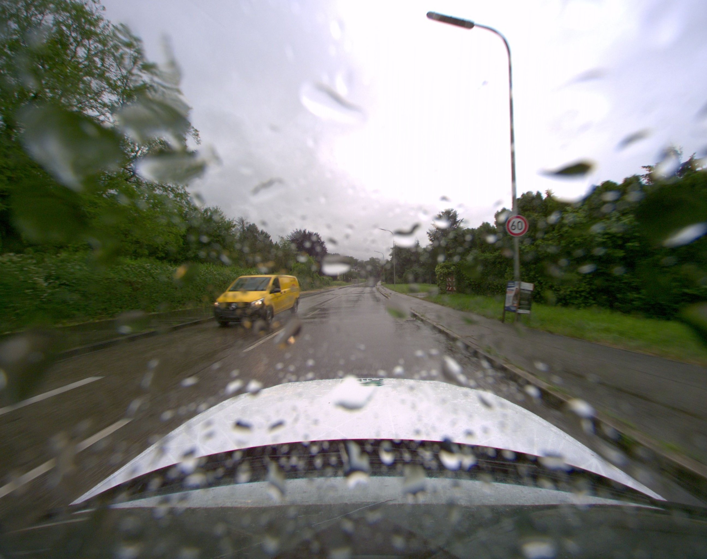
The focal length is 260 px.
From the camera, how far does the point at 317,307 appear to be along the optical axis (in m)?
15.8

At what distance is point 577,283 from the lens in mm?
9987

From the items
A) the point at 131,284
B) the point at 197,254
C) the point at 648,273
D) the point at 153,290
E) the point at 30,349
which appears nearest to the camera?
the point at 648,273

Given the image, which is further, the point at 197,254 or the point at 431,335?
the point at 197,254

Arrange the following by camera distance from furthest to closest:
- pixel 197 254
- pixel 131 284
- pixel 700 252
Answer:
pixel 197 254 → pixel 131 284 → pixel 700 252

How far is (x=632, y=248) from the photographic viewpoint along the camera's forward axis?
808 cm

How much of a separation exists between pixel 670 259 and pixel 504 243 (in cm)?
612

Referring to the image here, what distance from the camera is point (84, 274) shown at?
32.8ft

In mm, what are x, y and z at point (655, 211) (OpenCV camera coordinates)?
(9708, -2149, 8653)

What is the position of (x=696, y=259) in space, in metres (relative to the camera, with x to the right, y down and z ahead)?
(8.85, -0.48, 6.93)

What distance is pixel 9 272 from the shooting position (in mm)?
8087

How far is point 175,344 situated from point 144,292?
7438mm

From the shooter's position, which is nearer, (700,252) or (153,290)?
(700,252)

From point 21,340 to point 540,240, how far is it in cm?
1820

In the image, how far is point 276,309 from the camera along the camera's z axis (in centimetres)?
1038

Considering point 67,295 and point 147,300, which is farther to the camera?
point 147,300

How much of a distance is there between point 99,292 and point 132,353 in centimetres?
673

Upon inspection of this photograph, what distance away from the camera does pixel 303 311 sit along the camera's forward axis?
555 inches

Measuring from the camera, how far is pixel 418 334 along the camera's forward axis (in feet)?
24.2

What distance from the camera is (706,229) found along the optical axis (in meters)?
7.54

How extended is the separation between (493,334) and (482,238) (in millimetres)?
10545

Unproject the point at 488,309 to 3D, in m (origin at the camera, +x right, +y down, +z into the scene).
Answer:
(4.63, 1.09, 9.42)

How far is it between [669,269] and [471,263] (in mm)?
9770
